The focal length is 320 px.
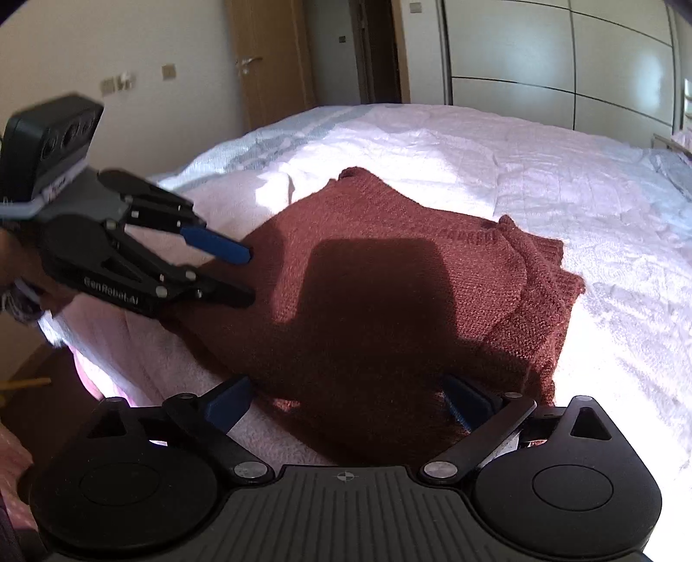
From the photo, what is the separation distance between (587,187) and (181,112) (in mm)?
1835

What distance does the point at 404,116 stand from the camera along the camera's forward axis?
898mm

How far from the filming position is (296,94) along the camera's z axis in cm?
193.1

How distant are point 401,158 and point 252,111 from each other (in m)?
1.584

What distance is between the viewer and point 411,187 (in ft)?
1.479

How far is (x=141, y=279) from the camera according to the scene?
5.86 inches

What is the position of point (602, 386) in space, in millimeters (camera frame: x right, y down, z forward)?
(154, 52, 147)

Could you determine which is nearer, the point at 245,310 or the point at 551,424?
the point at 551,424

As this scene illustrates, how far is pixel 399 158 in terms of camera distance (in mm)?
566

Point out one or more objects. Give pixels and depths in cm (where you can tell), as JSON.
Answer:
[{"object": "sweater", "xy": [389, 268]}, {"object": "wooden door", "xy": [268, 60], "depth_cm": 159.0}]

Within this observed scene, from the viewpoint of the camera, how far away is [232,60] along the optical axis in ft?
4.726

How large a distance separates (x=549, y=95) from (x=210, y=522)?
2261 millimetres

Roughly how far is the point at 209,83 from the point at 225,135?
0.352 m

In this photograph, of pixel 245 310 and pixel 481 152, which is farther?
pixel 481 152

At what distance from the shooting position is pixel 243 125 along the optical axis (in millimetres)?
1710

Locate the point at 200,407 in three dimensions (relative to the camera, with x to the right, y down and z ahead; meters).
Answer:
(-0.044, 0.031, 0.085)

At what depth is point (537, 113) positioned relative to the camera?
1517 mm

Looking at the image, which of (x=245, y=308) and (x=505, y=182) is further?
(x=505, y=182)
